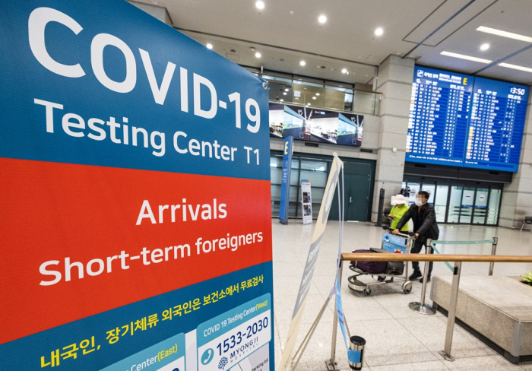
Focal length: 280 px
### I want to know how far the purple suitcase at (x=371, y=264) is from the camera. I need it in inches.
177.3 in

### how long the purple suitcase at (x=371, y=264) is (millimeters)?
609 mm

